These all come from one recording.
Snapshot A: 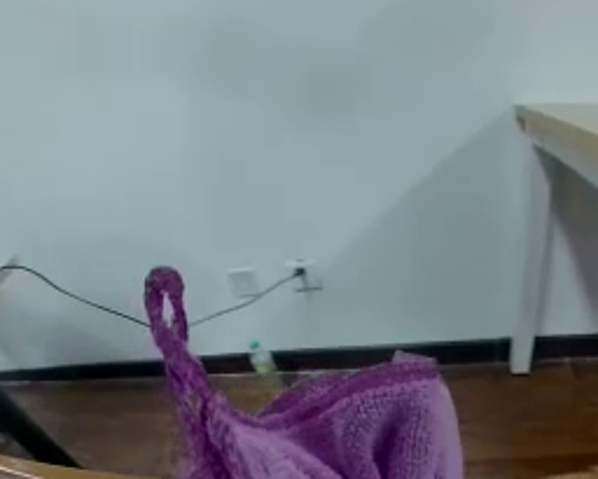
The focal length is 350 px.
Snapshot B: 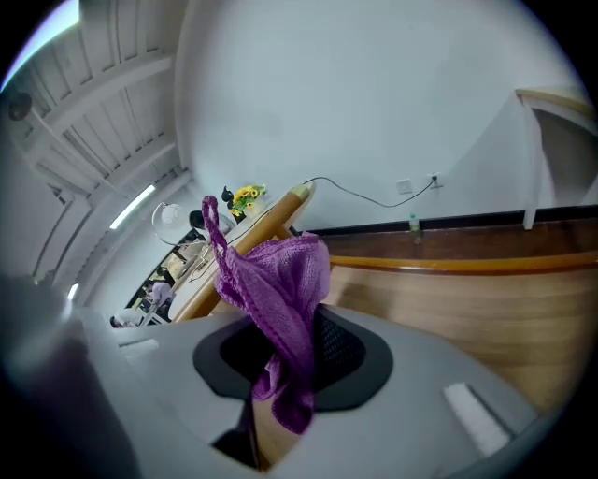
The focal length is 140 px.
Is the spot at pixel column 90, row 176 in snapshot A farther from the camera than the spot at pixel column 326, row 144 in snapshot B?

yes

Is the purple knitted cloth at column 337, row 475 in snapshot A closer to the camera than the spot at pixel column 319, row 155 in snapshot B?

yes

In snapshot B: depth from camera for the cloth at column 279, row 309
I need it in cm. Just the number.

8.0

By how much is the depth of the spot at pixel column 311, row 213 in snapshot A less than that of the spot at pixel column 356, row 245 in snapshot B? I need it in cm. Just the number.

23.7

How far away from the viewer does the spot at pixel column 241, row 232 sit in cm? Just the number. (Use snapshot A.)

99.1

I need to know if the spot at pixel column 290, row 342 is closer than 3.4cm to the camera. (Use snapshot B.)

no

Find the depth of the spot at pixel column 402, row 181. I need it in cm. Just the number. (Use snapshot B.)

70.1

